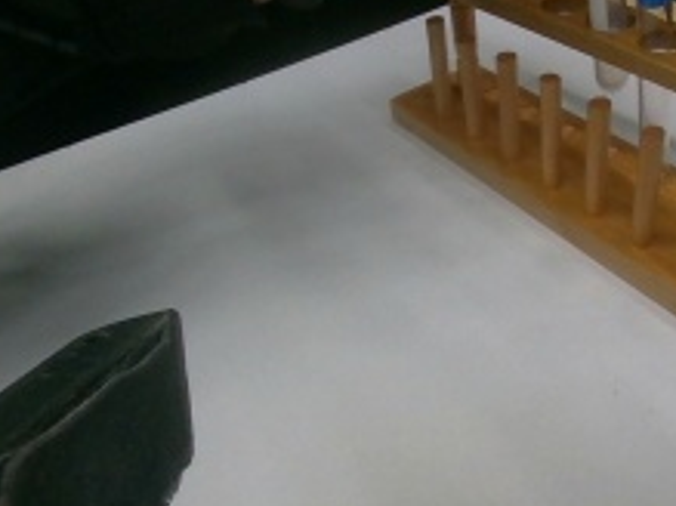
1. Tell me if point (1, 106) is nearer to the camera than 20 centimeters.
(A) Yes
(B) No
(B)
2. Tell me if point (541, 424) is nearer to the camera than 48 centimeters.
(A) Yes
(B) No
(A)
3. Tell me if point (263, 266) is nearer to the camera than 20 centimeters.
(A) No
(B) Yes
(A)
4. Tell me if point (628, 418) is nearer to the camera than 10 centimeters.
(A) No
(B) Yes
(A)
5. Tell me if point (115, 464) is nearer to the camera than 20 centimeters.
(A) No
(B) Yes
(B)
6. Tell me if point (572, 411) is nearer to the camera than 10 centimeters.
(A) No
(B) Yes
(A)
